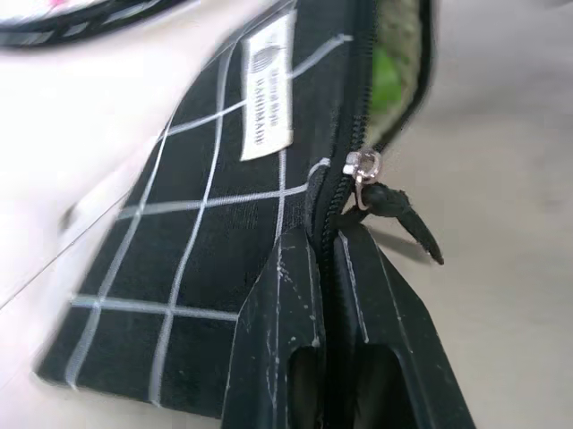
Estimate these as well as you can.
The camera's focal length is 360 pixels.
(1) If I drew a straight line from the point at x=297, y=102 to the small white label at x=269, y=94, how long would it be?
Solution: Measured point to point, the point at x=297, y=102 and the small white label at x=269, y=94 are 1.7cm apart.
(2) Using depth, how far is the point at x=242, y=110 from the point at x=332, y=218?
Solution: The distance separating the point at x=242, y=110 and the point at x=332, y=218 is roughly 7.7cm.
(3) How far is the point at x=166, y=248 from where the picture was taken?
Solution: The estimated depth of the point at x=166, y=248 from the camera is 13.3cm.
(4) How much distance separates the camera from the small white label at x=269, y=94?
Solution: From the lens, the small white label at x=269, y=94 is about 13.1cm away.
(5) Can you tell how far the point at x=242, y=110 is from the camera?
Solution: From the viewpoint of this photo, the point at x=242, y=110 is 13.9cm away.
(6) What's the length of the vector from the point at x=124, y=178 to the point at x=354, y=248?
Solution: From the point at x=124, y=178 to the point at x=354, y=248 it is 15.4cm.
